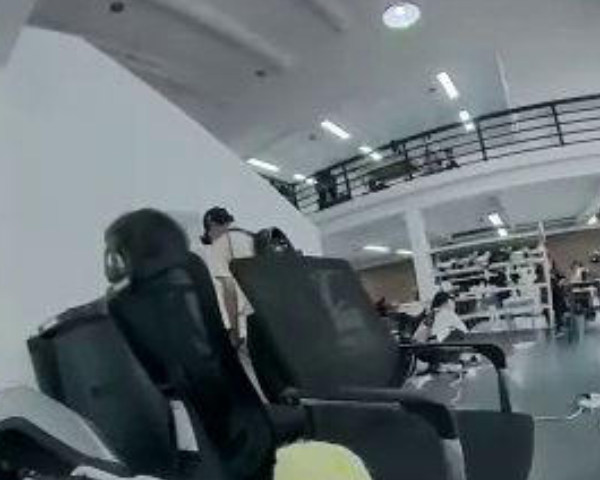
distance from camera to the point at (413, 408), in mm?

around 462 mm

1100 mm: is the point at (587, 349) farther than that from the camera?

yep

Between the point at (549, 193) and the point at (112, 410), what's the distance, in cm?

around 618 cm

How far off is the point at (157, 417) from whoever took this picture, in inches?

around 41 in

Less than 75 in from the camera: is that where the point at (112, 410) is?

yep

